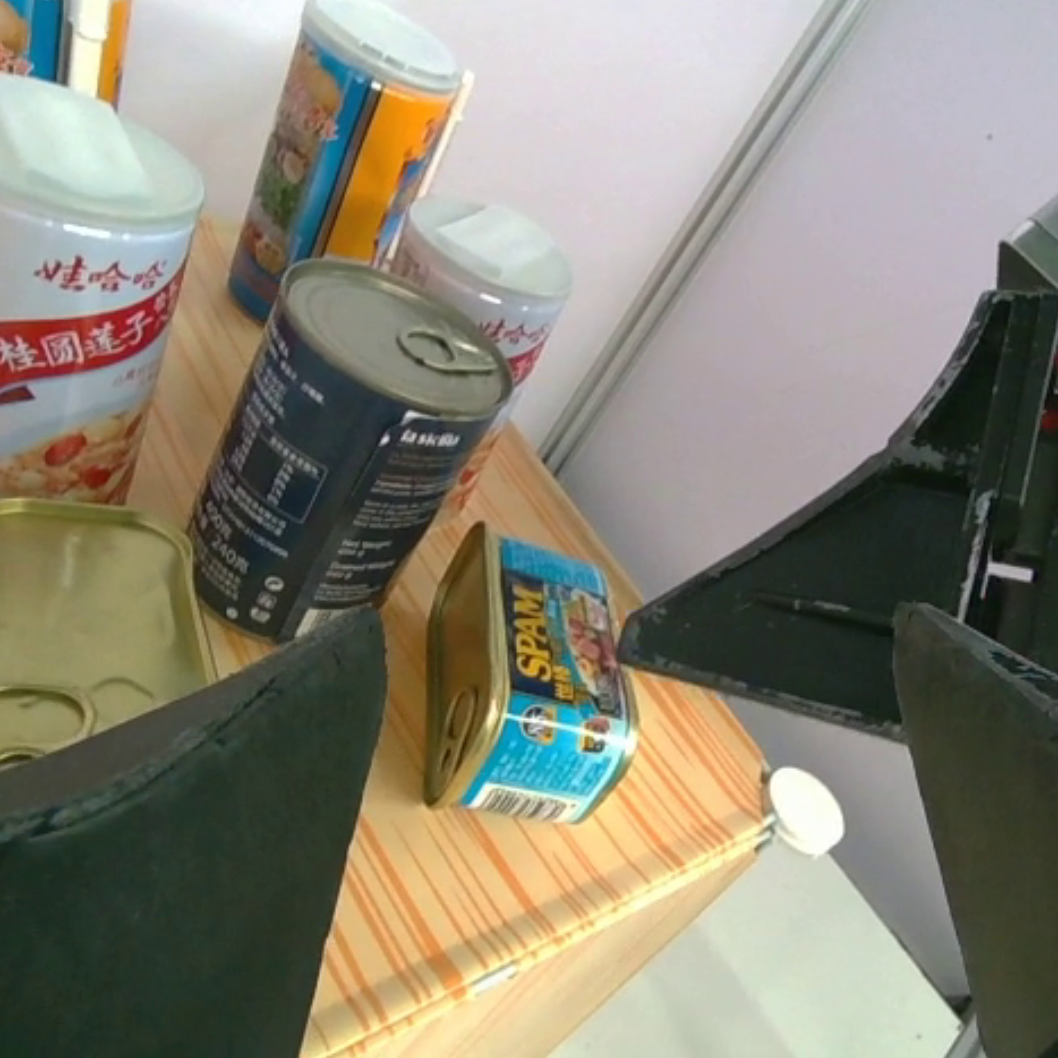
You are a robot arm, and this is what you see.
Operator: 12 centimetres of clearance, enough for the dark can at (x=374, y=393)? (yes/no)
Robot: yes
Operator: how far the dark can at (x=374, y=393) from the Spam tin at (x=531, y=705)
[centimetres]
Robot: 9.9 centimetres
Operator: The dark can at (x=374, y=393) is how far from the camera? [centimetres]
Robot: 24.3 centimetres
Operator: The dark can at (x=374, y=393), length end to end? [centimetres]
Robot: 12.5 centimetres
